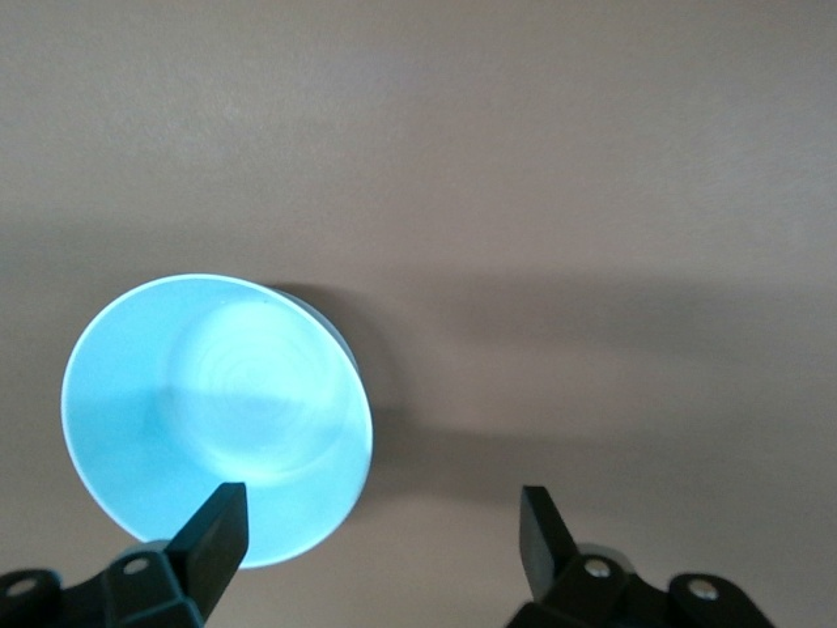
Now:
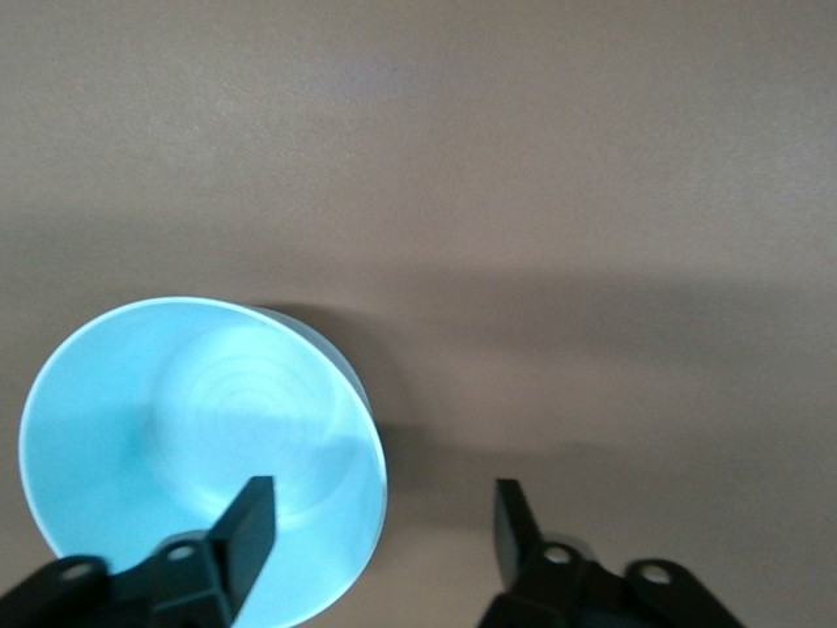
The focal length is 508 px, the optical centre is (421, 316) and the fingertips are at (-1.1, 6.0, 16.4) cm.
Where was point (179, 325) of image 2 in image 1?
[192, 301]
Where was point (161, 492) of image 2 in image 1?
[178, 450]
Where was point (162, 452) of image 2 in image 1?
[179, 416]
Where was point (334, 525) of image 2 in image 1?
[322, 482]
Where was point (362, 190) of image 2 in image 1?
[352, 184]
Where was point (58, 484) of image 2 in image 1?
[94, 445]
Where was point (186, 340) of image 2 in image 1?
[198, 316]
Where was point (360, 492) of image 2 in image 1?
[349, 455]
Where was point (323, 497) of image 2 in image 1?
[317, 456]
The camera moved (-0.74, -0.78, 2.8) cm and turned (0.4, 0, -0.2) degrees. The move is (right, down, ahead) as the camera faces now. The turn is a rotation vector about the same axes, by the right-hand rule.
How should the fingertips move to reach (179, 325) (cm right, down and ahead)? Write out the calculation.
Same point in image 1: (192, 301)
Lens distortion: small
Corrected for the turn = (192, 301) rotated by (-0.4, 0, 0.2) degrees = (192, 304)
Disparity in y = 304 - 325 = -21 px
Pixels from centre = 304 - 316 = -12 px
Depth = (focal length * move down - pixels from centre * move ahead) / disparity = (508 * (-0.78) - (-12) * 2.8) / (-21) = (-396.24 - (-33.6)) / (-21) = -362.64 / (-21) = 17.3 cm
Right of the camera = (x - centre x) * depth / focal length = (179 - 421) * 17.3 / 508 = -8.2 cm
Down from the camera = (y - centre y) * depth / focal length = (325 - 316) * 17.3 / 508 = 0.3 cm
Offset = (right, down, depth) - fingertips = (-8.2, 0.3, 17.3) - (-1.1, 6.0, 16.4) = (-7.1, -5.7, 0.9) cm
Between the fingers? no
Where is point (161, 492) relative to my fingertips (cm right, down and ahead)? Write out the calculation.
Same point in image 1: (178, 450)
Lens distortion: small
Corrected for the turn = (178, 450) rotated by (-0.4, 0, 0.2) degrees = (177, 453)
Disparity in y = 453 - 492 = -39 px
Pixels from centre = 453 - 316 = 137 px
Depth = (focal length * move down - pixels from centre * move ahead) / disparity = (508 * (-0.78) - 137 * 2.8) / (-39) = (-396.24 - 383.6) / (-39) = -779.84 / (-39) = 20.0 cm
Right of the camera ≈ -10.4 cm
Down from the camera ≈ 7.0 cm
Offset = (right, down, depth) - fingertips = (-10.4, 7.0, 20.0) - (-1.1, 6.0, 16.4) = (-9.3, 1.0, 3.6) cm
Between the fingers? no
